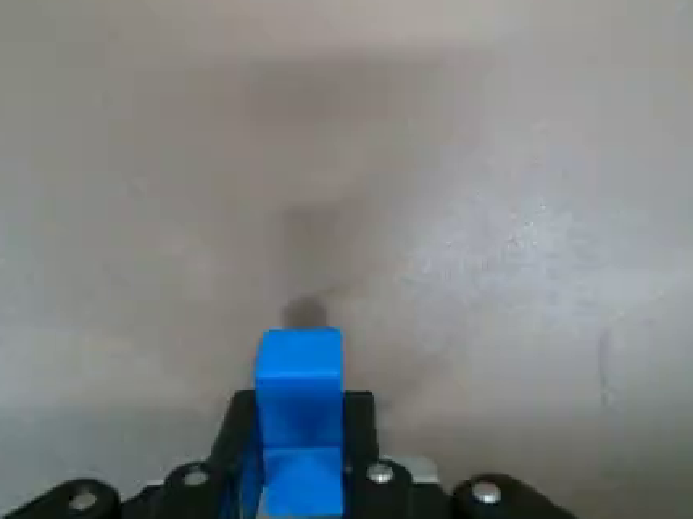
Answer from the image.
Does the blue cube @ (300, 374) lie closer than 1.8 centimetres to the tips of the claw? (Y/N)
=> N.
